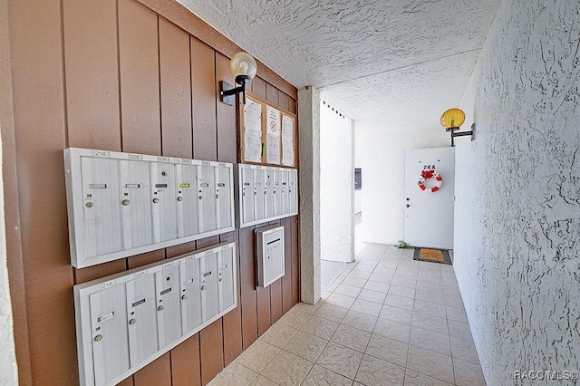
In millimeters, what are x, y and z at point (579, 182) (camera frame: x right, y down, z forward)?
(739, -27, 587)

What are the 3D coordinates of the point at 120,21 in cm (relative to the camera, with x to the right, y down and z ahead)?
(-73, -74, 99)

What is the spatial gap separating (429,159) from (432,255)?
1638mm

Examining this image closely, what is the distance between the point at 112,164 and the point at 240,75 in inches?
32.3

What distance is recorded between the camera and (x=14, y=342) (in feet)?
2.28

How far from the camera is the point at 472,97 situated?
1960 millimetres

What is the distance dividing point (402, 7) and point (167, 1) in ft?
3.96

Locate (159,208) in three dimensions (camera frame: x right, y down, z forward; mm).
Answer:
(-602, 73, 1058)

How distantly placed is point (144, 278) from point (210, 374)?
838mm

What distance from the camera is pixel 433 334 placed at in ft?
5.98

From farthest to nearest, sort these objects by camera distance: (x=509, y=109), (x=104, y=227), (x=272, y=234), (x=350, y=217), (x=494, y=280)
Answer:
(x=350, y=217)
(x=272, y=234)
(x=494, y=280)
(x=509, y=109)
(x=104, y=227)

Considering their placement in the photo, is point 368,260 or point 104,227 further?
point 368,260

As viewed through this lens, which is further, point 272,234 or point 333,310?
point 333,310

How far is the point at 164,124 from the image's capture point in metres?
1.16

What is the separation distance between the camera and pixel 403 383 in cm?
138

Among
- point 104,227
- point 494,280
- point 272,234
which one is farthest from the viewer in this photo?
point 272,234

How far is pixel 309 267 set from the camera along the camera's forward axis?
2289 mm

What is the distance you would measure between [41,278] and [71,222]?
0.20 metres

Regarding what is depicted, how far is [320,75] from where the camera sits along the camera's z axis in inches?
79.0

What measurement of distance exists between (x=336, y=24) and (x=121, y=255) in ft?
5.28

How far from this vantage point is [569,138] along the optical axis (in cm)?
63

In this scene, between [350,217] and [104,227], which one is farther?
[350,217]

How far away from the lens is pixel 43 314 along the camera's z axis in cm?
79
